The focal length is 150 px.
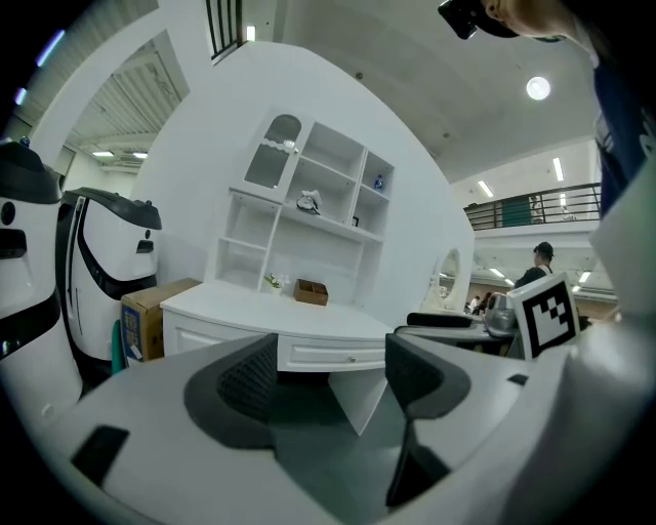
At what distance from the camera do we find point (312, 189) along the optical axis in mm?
1073

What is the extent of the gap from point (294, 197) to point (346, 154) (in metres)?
0.542

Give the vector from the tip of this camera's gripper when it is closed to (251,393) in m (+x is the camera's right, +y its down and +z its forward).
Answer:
(-0.046, 0.011, -0.053)

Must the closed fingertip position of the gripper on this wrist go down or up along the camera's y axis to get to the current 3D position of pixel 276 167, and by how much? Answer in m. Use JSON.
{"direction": "up", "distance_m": 0.565}

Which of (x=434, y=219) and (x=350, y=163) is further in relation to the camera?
(x=434, y=219)

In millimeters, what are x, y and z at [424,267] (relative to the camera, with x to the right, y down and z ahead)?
(1002, 62, 1486)

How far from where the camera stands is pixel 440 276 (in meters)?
1.580

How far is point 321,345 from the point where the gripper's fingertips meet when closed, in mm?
479

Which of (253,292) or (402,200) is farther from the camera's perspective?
(402,200)

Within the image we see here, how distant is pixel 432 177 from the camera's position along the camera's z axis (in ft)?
4.994

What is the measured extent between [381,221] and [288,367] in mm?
1031

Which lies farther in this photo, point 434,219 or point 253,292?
point 434,219

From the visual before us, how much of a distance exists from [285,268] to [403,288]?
3.554 ft

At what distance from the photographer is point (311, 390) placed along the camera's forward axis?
3.354ft

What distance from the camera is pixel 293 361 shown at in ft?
1.585

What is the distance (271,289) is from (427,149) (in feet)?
19.979

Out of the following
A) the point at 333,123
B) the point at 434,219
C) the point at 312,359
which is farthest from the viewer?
the point at 434,219

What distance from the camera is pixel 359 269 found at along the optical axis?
1.224 metres

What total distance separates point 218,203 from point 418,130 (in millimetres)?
5424

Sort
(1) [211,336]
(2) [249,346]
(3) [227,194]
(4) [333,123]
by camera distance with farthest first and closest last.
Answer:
(4) [333,123]
(3) [227,194]
(1) [211,336]
(2) [249,346]

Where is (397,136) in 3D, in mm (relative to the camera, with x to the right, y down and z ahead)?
(738, -1367, 1350)

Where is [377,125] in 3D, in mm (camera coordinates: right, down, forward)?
(496, -1411, 1265)

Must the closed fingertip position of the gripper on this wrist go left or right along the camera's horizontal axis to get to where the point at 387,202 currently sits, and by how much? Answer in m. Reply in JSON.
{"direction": "right", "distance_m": 0.415}

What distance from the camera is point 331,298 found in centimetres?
115.6

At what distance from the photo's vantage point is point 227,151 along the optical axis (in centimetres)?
89.3

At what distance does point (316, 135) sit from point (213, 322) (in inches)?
48.71

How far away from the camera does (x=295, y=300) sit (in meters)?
0.884
